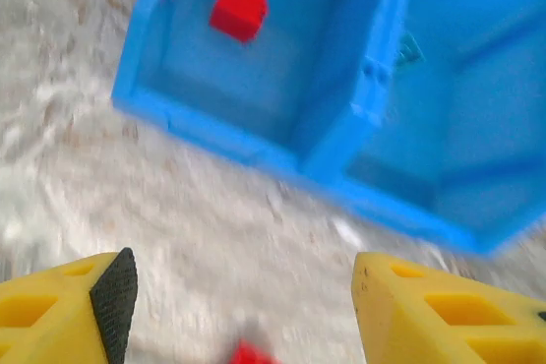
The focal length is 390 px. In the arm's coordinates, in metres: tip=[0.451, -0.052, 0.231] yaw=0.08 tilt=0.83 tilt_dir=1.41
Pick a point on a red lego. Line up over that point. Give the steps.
Red lego: pixel (241, 9)
Spot straight below the gripper: (167, 270)
Gap right in the image ~ 0.045 m
Gap up in the image ~ 0.209 m
Image right, in the arm's axes = (cos(yaw), sin(yaw)) = (cos(0.08), sin(0.08)) = (0.997, 0.080)
Image up, in the arm's axes = (-sin(yaw), cos(yaw)) = (-0.080, 0.997)
Move = gap right * image right + gap up * image up = 0.045 * (0.997, 0.080) + 0.209 * (-0.080, 0.997) = (0.028, 0.212) m
Goal = tip + move = (0.451, -0.052) + (0.028, 0.212) = (0.479, 0.160) m
Length of the move = sqrt(0.028**2 + 0.212**2) = 0.214 m
Lined up to begin with (within 0.02 m)? 0.214 >= 0.02, so no
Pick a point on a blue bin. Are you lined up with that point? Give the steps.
Blue bin: pixel (387, 88)
Spot straight below the gripper: (167, 270)
Gap right in the image ~ 0.121 m
Gap up in the image ~ 0.110 m
Image right, in the arm's axes = (cos(yaw), sin(yaw)) = (cos(0.08), sin(0.08)) = (0.997, 0.080)
Image up, in the arm's axes = (-sin(yaw), cos(yaw)) = (-0.080, 0.997)
Move = gap right * image right + gap up * image up = 0.121 * (0.997, 0.080) + 0.110 * (-0.080, 0.997) = (0.112, 0.119) m
Goal = tip + move = (0.451, -0.052) + (0.112, 0.119) = (0.563, 0.067) m
Length of the move = sqrt(0.112**2 + 0.119**2) = 0.163 m
Lined up (within 0.02 m)? 0.163 >= 0.02, so no
